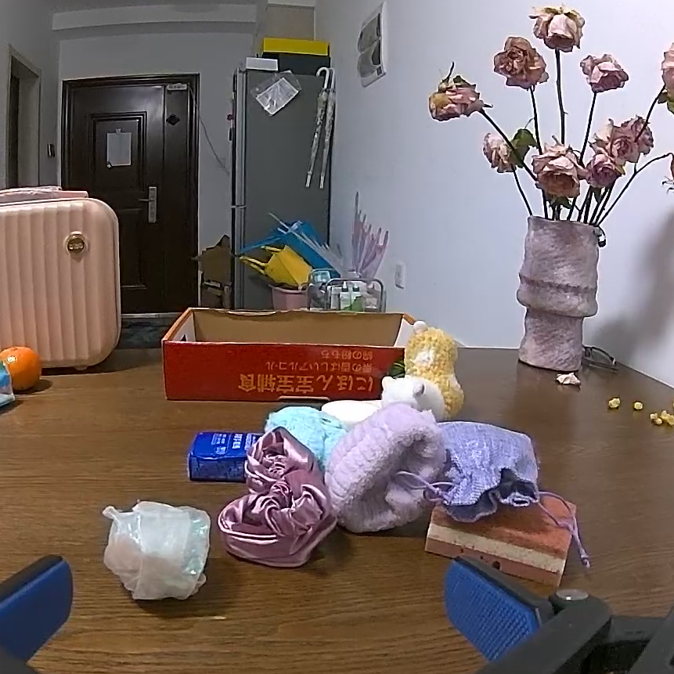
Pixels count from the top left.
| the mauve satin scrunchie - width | 71 mm |
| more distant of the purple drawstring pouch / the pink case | the pink case |
